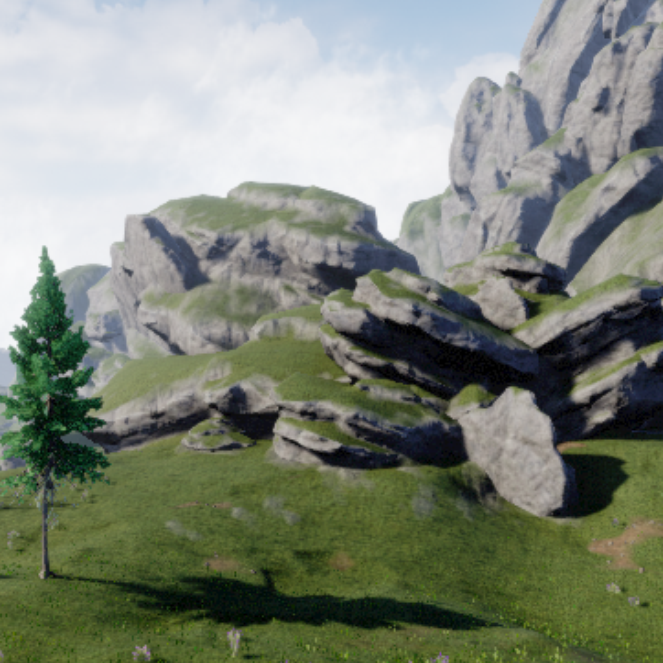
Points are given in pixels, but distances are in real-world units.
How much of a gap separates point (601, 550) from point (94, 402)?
108ft

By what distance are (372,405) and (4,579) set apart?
30.0 metres

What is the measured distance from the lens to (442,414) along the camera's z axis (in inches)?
2003

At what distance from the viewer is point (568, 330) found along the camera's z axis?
174ft

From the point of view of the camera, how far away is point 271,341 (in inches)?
2563

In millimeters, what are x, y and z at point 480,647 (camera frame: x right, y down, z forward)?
(5754, 12686, 24916)

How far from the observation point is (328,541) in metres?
36.8

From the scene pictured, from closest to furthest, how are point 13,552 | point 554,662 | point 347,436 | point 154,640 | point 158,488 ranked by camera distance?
point 154,640, point 554,662, point 13,552, point 158,488, point 347,436

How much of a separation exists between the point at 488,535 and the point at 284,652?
2289cm

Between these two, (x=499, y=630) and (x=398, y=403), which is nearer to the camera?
(x=499, y=630)

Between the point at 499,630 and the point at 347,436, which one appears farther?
the point at 347,436

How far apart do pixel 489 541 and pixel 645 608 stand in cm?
910

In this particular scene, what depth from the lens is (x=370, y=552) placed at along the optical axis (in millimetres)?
36186

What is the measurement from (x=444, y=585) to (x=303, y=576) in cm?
791

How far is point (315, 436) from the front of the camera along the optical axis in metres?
46.1

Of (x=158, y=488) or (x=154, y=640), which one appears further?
(x=158, y=488)

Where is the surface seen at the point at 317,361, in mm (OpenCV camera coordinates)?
(-1714, 3079, 58516)

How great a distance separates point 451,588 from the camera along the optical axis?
33.9 m

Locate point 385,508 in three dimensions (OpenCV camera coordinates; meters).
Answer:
(3.37, 12.08, 41.14)

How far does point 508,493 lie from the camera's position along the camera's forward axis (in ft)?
153

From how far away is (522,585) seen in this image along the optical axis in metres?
36.1

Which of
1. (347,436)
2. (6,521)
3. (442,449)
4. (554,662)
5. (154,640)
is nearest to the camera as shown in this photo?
(154,640)

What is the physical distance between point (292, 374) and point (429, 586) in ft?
79.9
